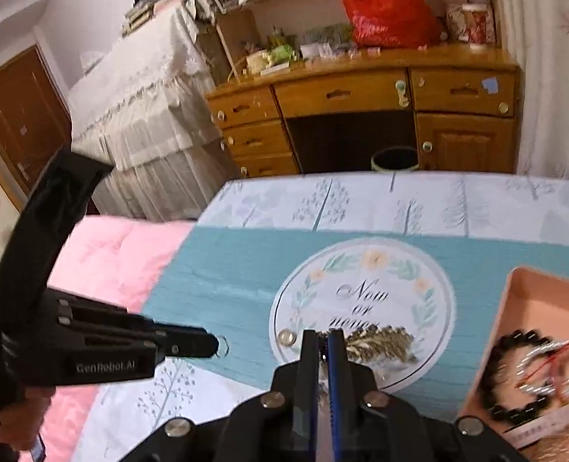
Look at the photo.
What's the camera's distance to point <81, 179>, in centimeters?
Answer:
11.3 centimeters
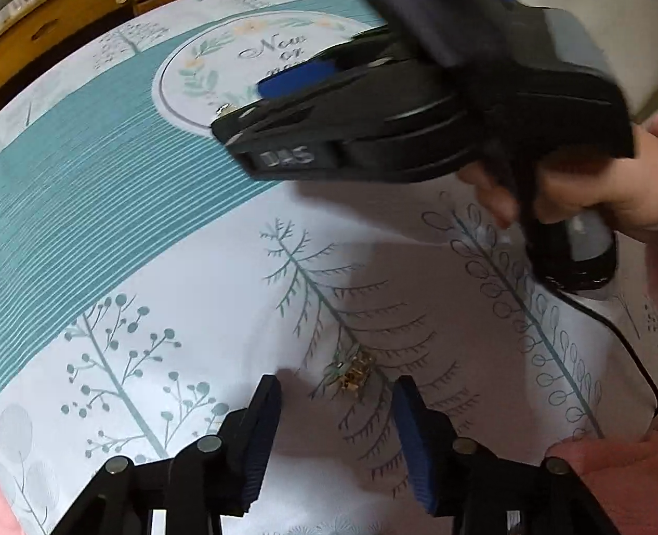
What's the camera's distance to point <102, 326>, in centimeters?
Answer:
12.5 centimeters
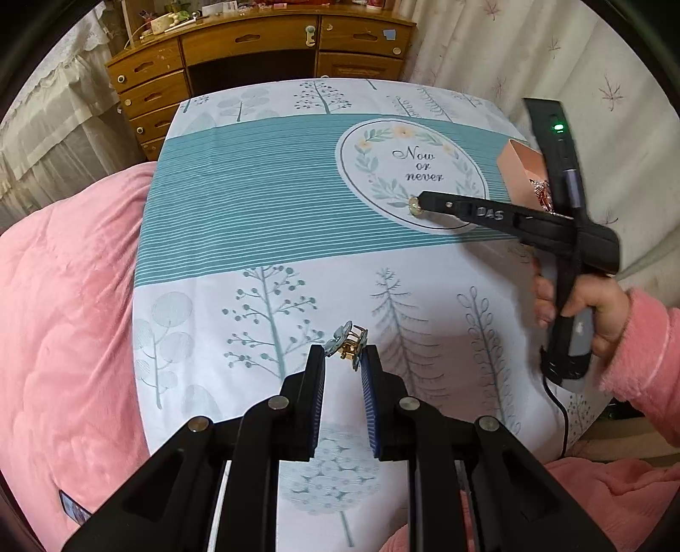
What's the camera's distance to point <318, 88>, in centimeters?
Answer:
34.4 centimeters
